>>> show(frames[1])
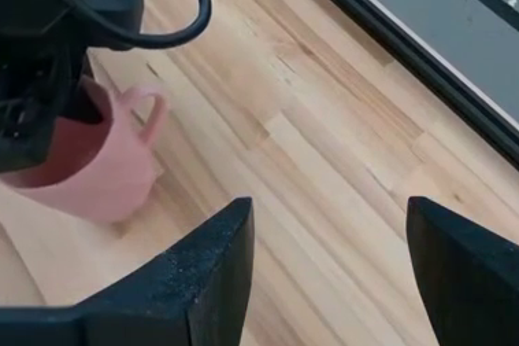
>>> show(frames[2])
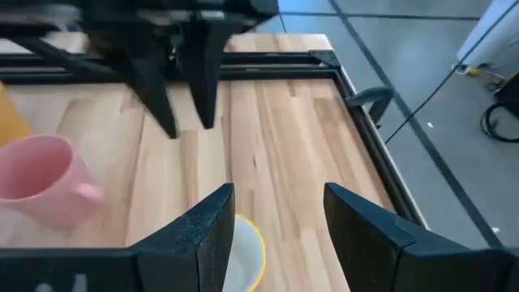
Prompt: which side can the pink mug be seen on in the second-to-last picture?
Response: Left.

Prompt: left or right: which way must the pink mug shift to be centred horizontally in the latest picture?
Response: Right.

